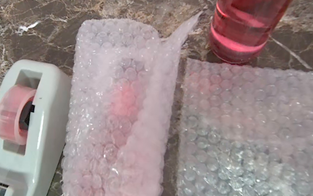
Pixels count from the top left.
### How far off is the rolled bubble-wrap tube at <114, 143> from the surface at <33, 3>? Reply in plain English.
I get 8.7 in.

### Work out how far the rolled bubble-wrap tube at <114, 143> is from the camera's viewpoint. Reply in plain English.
About 7.1 in from the camera.

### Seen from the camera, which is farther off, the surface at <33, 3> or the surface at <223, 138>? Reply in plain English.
The surface at <33, 3>, I'd say.

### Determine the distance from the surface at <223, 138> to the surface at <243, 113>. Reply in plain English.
approx 1.1 in

